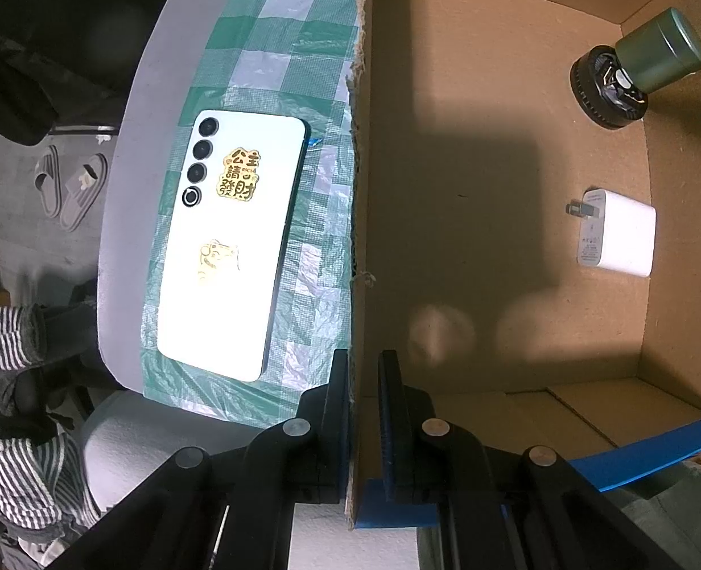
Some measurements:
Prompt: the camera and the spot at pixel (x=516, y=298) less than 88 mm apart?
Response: No.

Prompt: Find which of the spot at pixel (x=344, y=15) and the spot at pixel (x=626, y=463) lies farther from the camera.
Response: The spot at pixel (x=344, y=15) sits farther back.

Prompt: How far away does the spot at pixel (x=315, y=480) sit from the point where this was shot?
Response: I'd say 70 mm.

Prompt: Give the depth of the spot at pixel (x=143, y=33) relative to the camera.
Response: About 494 mm.

